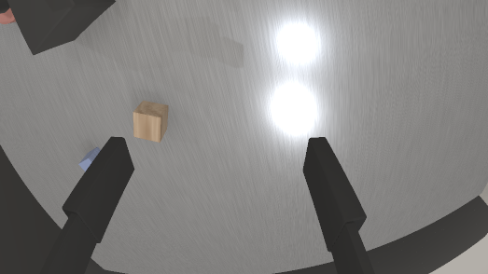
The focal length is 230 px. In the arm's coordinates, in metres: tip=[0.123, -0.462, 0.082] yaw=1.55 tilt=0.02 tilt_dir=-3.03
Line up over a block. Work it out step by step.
Block: pixel (150, 121)
Going straight down, the gripper lands at: (226, 75)
Gap right in the picture ~ -0.064 m
Gap up in the picture ~ -0.030 m
Picture right, in the arm's axes = (cos(yaw), sin(yaw)) = (cos(1.55), sin(1.55)) = (0.021, 1.000)
Picture up, in the arm's axes = (-sin(yaw), cos(yaw)) = (-1.000, 0.021)
Move = gap right * picture right + gap up * picture up = -0.064 * (0.021, 1.000) + (-0.030) * (-1.000, 0.021) = (0.029, -0.065) m
New position = tip + move = (0.123, -0.462) + (0.029, -0.065) = (0.152, -0.527) m
Length of the move = sqrt(0.029**2 + (-0.065)**2) = 0.071 m
Lined up before moving (within 0.02 m)? 0.071 >= 0.02, so no
